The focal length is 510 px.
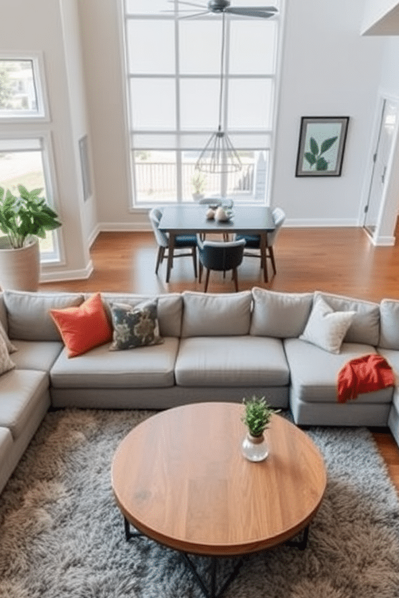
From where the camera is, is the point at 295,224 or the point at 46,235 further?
the point at 295,224

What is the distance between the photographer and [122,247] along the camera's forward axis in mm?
7750

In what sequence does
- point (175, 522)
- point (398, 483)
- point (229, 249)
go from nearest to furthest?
point (175, 522) < point (398, 483) < point (229, 249)

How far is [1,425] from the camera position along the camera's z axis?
10.6 feet

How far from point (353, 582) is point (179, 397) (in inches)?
69.5

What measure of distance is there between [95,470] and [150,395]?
0.73 m

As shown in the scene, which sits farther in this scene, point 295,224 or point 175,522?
point 295,224

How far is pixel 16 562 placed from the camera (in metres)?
2.76

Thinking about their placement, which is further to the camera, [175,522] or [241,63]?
[241,63]

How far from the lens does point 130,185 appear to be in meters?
8.24

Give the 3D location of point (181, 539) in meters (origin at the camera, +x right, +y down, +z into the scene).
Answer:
(-0.09, 1.16, 2.41)

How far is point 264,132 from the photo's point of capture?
803cm

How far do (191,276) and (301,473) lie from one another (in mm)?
4212

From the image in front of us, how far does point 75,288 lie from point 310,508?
14.9 ft

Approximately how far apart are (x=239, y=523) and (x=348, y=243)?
608 cm

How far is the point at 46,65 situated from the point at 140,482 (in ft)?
15.7

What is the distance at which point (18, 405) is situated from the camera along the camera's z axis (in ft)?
11.2

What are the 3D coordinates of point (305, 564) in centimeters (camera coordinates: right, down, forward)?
(59, 147, 276)

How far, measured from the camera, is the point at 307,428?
382 centimetres

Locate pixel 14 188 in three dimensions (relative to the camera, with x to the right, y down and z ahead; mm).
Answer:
(-2203, -1313, 6096)

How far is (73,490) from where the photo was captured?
10.7ft

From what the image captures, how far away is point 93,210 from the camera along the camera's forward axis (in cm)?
818

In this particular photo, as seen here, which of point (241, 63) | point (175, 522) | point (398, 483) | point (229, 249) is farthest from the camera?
point (241, 63)
